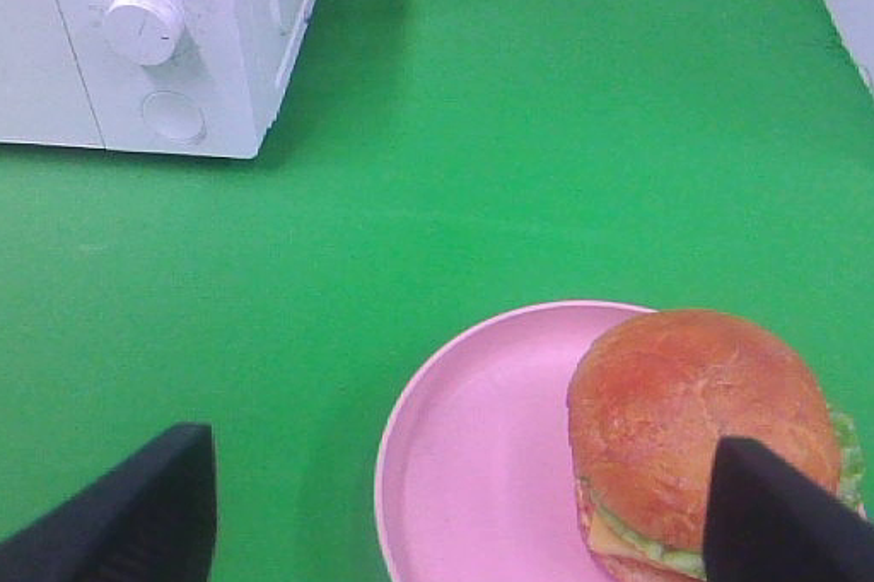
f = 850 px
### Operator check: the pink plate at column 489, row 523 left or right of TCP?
Right.

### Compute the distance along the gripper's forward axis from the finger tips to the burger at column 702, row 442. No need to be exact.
About 6 in.

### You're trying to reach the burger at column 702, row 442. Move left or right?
Right.

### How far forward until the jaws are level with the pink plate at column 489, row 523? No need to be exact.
About 8 in.

